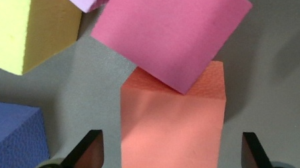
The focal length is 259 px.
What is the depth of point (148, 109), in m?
0.146
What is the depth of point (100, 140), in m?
0.149
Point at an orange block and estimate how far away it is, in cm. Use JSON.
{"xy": [171, 128], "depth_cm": 14.9}
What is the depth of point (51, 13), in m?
0.152
